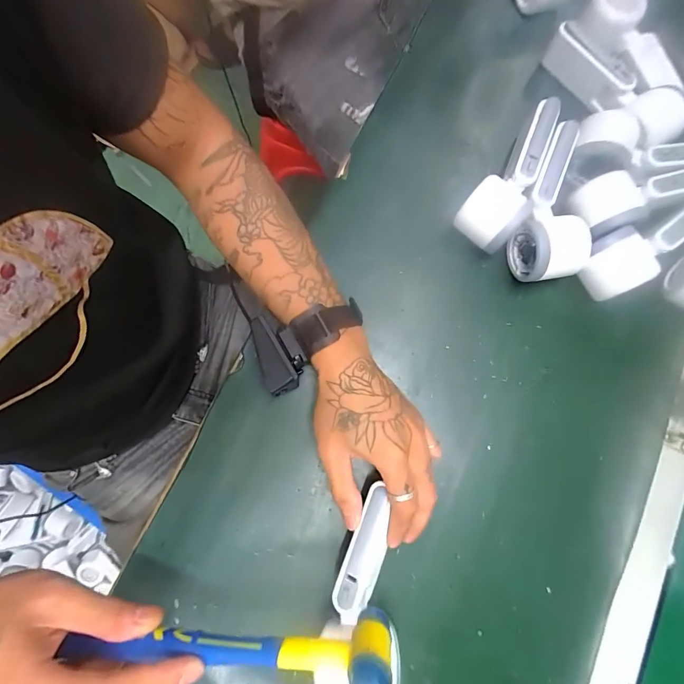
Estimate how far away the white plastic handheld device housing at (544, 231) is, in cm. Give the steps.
Edges: (558, 125), (576, 273)
True size ~ 14.9 cm
Size in the image = sqrt((576 - 558)**2 + (273 - 125)**2) = 149 px
Focal length ~ 380 px
Distance from the camera = focal length * true size / size in the image = 380 * 14.9 / 149 = 38.0 cm
